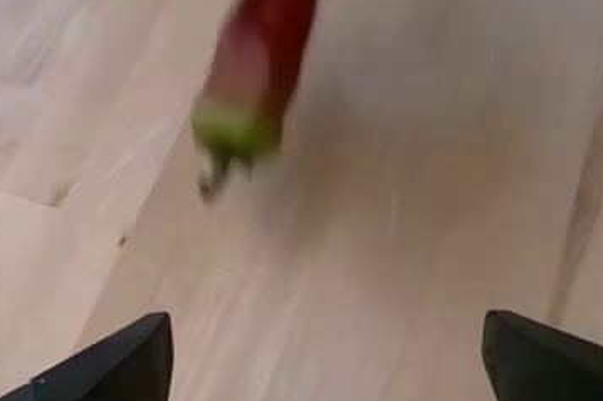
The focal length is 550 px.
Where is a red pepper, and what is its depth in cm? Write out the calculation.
Position in the image: (242, 103)
Edge pixels: (220, 38), (300, 62)
Size in pixels = √((300 − 220)² + (62 − 38)²) = 84 px
Physical size ≈ 3.1 cm
Depth = focal length × physical size ÷ size in pixels = 550 × 3.1 ÷ 84 = 20.3 cm
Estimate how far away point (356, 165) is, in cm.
25.1
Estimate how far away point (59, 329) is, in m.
0.258
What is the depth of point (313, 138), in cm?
26.2
